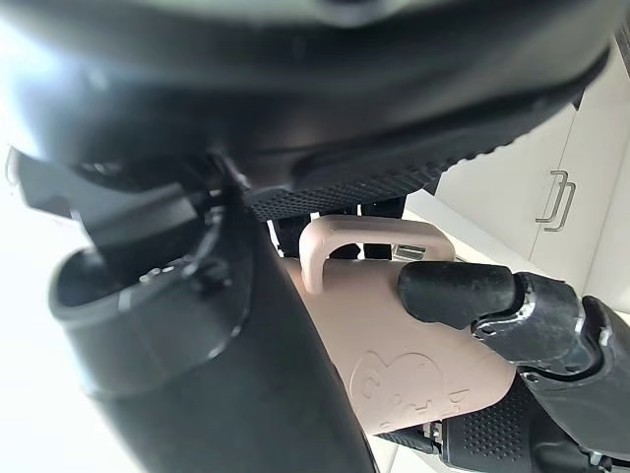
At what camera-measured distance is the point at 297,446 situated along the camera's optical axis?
0.07 metres

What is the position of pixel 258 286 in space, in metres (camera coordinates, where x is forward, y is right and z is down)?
(0.067, -0.013, 0.009)

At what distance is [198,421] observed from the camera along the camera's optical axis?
0.06 meters

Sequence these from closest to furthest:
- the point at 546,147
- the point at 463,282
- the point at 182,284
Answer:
1. the point at 182,284
2. the point at 463,282
3. the point at 546,147

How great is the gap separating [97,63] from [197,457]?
7.7 cm

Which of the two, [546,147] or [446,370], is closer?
[446,370]

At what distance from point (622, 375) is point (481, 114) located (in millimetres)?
108

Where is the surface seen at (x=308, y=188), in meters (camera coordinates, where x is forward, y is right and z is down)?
(0.075, -0.001, -0.014)

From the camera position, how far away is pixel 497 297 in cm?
9.5

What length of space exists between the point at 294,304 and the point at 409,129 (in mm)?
49

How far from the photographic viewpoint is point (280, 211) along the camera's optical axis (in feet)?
0.30

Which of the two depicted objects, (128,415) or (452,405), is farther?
(452,405)

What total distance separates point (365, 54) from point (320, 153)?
0.02 meters

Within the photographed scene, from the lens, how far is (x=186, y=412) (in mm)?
63

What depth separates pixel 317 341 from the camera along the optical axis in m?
0.08

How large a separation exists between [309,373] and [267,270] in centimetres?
2.8

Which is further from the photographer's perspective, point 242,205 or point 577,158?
point 577,158

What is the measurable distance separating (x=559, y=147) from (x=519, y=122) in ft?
2.48

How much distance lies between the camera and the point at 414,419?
0.372 feet

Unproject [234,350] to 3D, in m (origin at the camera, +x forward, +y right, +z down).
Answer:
(0.066, -0.018, 0.023)

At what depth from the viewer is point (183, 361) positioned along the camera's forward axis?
62 mm

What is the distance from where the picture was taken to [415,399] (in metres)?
0.11

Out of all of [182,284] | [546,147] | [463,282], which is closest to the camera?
[182,284]
